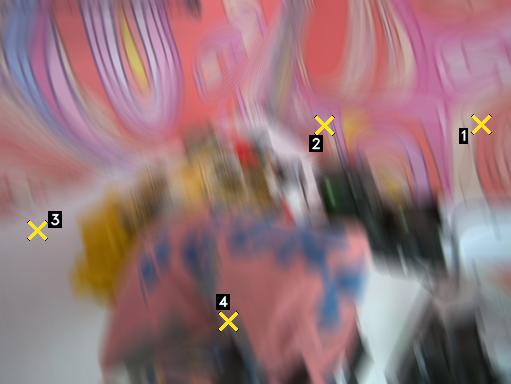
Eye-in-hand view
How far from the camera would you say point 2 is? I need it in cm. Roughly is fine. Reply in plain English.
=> The depth is 74 centimetres.
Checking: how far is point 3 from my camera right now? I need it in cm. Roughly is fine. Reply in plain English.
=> It's about 45 centimetres away.
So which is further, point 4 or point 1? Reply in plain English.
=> It's point 1.
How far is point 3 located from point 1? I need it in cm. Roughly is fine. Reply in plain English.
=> Estimated: 95 centimetres.
